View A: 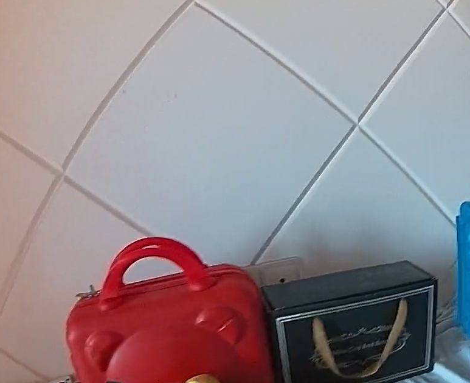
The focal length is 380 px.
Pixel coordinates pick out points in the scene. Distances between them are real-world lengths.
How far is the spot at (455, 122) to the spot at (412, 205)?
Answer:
23.6 cm
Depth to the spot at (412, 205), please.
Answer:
77.3 cm
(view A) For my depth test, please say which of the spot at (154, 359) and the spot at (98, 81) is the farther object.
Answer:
the spot at (98, 81)
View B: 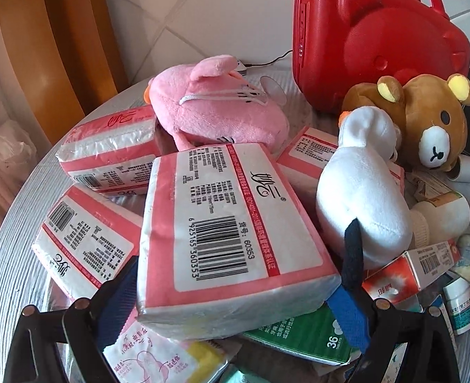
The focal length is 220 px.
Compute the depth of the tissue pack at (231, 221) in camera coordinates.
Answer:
10.0 cm
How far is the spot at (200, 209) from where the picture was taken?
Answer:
10.6 cm
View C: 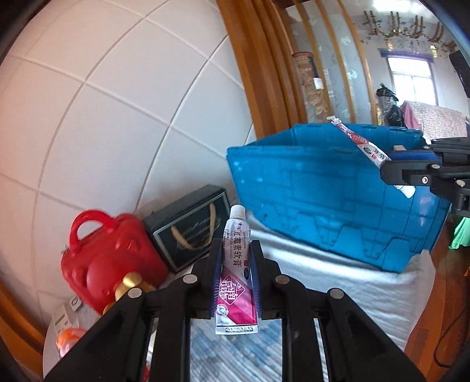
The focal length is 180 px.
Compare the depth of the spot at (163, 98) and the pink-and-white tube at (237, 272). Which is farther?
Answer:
the spot at (163, 98)
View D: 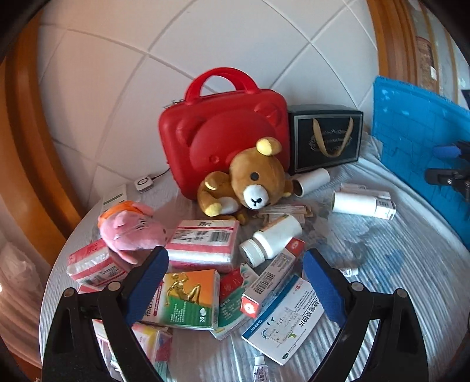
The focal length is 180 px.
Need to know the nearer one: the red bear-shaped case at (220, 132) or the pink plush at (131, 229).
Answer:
the pink plush
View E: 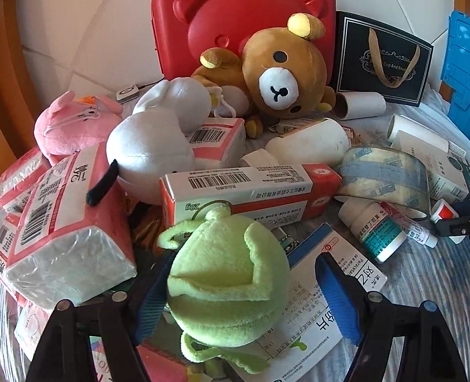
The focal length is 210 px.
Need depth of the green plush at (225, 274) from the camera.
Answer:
8.0 cm
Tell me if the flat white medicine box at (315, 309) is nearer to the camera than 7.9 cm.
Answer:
no
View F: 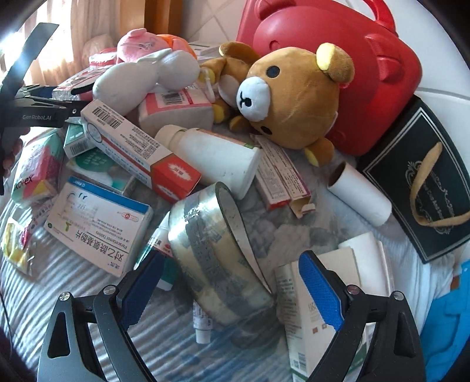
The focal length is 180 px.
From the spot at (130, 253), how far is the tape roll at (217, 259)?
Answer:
8.1 cm
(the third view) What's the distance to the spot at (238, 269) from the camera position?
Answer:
10.5 cm
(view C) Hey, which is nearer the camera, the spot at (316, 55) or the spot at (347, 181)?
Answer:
the spot at (347, 181)
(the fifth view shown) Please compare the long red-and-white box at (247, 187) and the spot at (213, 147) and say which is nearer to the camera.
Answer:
the long red-and-white box at (247, 187)
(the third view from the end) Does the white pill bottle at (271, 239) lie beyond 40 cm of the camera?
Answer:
no
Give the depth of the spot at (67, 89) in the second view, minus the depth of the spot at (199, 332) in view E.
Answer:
33.5 cm
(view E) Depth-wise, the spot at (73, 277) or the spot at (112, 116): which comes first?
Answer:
the spot at (73, 277)
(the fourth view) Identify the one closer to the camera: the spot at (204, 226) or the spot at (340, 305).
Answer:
the spot at (340, 305)
